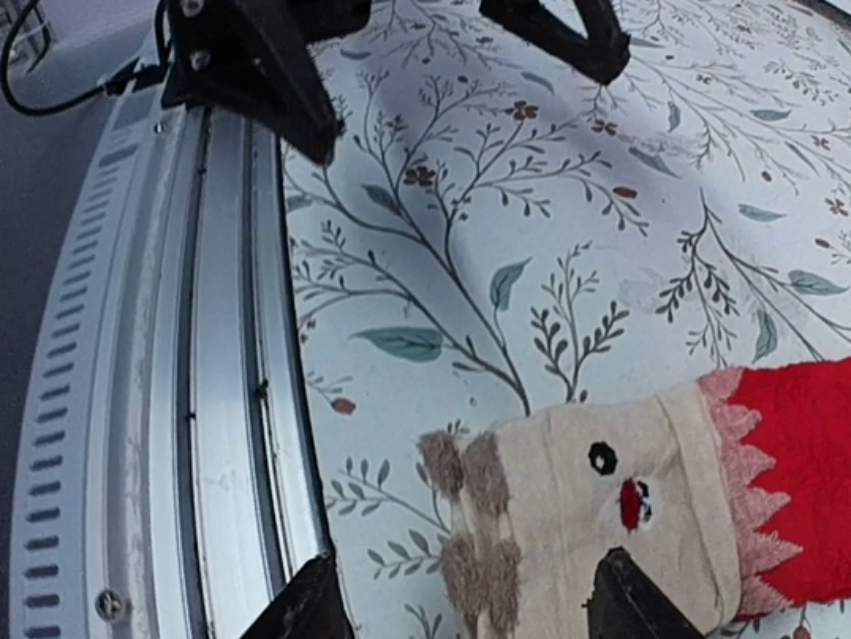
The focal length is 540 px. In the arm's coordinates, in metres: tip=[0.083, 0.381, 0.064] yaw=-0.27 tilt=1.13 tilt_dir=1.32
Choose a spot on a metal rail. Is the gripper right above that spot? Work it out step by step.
Metal rail: at (157, 404)
Where the gripper would land: (474, 607)
Offset right in the image ≈ -0.116 m
Offset up in the image ≈ 0.067 m
Image right, in the arm's axes = (cos(yaw), sin(yaw)) = (cos(-0.27), sin(-0.27)) = (0.964, -0.267)
Image up, in the arm's axes = (-sin(yaw), cos(yaw)) = (0.267, 0.964)
Move = offset right × image right + offset up × image up = -0.116 × (0.964, -0.267) + 0.067 × (0.267, 0.964) = (-0.094, 0.096) m
Goal = tip + move = (0.083, 0.381) + (-0.094, 0.096) = (-0.011, 0.477) m
Distance to move = √((-0.094)² + 0.096²) = 0.134 m
Lined up (within 0.02 m)? 0.134 ≥ 0.02, so no
